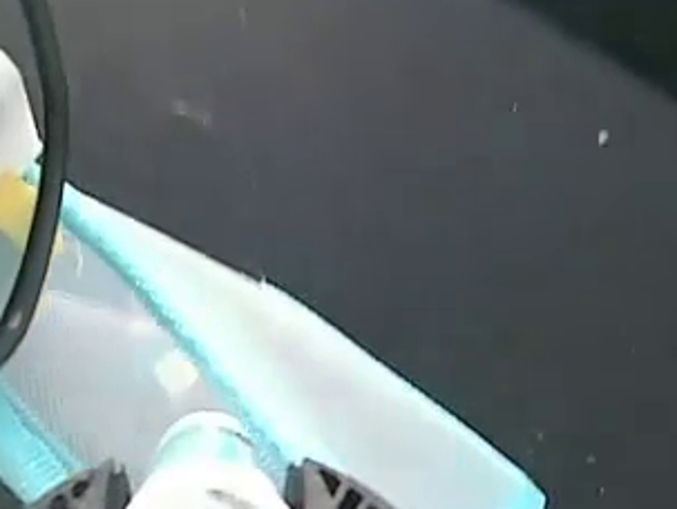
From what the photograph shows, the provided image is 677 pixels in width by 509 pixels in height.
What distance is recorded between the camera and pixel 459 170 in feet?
1.357

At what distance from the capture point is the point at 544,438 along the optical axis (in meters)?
0.337

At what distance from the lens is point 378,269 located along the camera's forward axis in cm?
37.6

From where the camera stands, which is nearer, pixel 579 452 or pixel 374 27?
pixel 579 452

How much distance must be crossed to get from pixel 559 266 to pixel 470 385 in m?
0.067

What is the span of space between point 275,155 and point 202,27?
0.086 m

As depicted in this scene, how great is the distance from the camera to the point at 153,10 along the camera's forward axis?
460mm

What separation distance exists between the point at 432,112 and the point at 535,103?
45 mm

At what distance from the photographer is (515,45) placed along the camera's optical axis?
0.468 metres

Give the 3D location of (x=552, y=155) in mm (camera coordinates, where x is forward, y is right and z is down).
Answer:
(425, 87, -40)

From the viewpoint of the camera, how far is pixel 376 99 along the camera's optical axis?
43.7 cm

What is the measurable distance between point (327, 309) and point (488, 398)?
0.064 m

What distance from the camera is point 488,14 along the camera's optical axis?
483 millimetres

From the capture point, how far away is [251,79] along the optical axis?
43.7 cm

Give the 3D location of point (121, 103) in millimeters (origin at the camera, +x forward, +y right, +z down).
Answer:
(419, -90, -62)

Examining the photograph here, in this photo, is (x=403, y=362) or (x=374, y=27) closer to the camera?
(x=403, y=362)

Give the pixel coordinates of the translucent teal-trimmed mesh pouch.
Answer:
(363, 425)
